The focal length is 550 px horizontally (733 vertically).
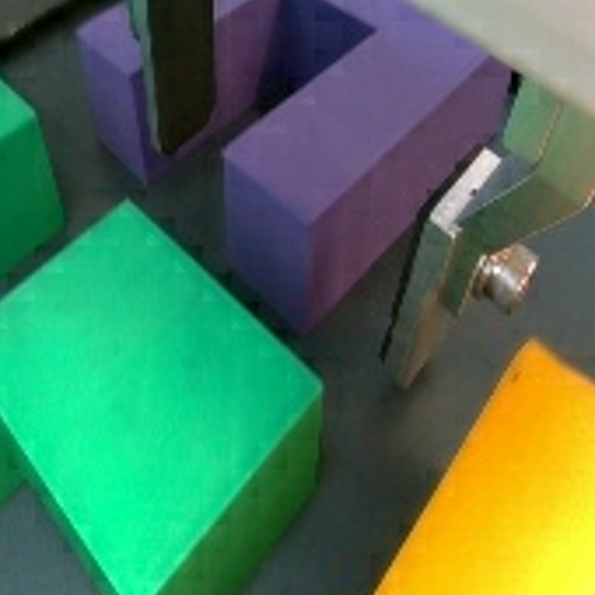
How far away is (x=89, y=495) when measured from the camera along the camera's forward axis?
88mm

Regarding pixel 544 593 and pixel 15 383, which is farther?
pixel 15 383

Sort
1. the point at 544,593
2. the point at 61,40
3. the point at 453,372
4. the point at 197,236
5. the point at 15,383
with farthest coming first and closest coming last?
the point at 61,40 > the point at 197,236 > the point at 453,372 > the point at 15,383 > the point at 544,593

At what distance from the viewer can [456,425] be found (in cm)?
13.4

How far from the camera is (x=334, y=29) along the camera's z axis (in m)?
0.183

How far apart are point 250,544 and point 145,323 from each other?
39 millimetres

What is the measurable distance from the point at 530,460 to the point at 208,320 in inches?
2.36

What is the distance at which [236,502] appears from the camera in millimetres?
91

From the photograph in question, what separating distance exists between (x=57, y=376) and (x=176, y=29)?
0.087 meters

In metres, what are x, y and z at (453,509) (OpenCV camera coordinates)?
(0.023, 0.023, 0.082)

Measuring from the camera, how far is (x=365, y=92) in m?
0.153

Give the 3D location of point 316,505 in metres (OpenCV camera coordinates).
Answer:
(0.004, 0.035, 0.121)

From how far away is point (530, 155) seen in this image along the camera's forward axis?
0.102m

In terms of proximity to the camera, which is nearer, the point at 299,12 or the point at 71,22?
the point at 299,12

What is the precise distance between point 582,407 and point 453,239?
0.106ft

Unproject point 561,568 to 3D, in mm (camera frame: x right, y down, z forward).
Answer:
(37, 28, 78)

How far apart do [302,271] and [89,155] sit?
0.094 metres

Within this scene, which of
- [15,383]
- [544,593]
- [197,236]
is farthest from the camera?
[197,236]

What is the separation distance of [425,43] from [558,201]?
8.1cm

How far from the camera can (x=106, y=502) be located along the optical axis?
87mm

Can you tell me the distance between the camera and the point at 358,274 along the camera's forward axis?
0.156 m

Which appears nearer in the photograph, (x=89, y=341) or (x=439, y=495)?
(x=439, y=495)

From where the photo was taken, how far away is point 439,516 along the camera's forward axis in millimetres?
81
